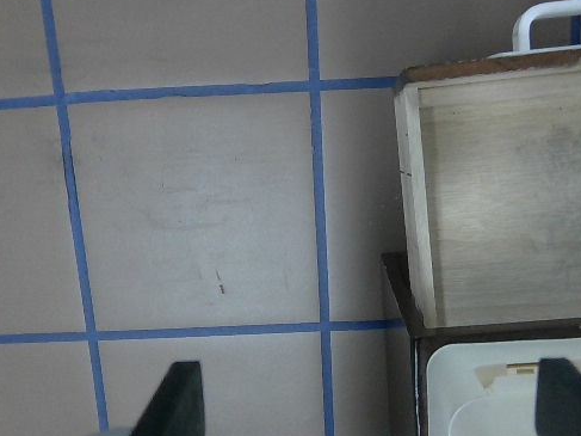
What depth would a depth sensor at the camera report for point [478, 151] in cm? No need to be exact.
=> 40 cm
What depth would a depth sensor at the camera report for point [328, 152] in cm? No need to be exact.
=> 53 cm
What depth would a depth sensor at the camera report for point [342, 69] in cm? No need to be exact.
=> 51 cm
